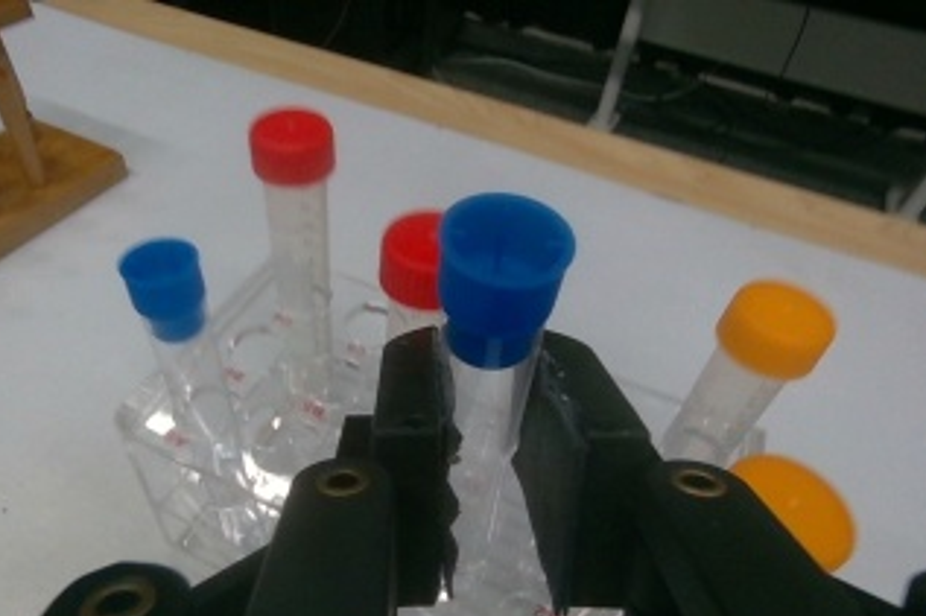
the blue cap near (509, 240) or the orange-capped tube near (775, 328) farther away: orange-capped tube
